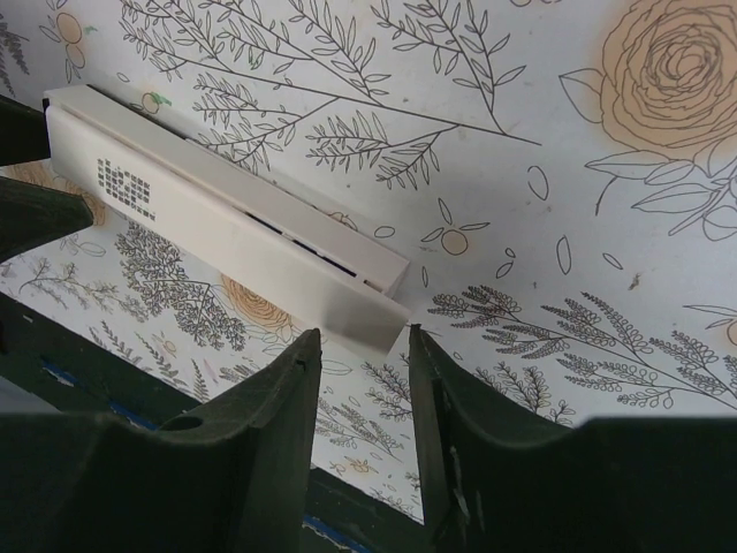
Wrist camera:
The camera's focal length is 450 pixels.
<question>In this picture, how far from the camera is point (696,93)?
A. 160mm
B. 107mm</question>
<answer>B</answer>
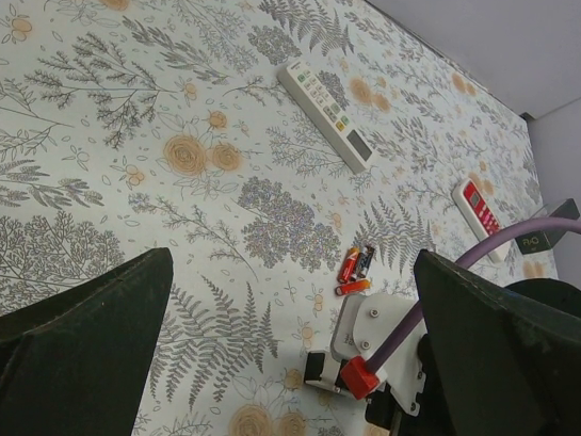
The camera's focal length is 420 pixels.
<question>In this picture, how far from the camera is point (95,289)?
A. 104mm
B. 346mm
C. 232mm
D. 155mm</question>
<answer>A</answer>
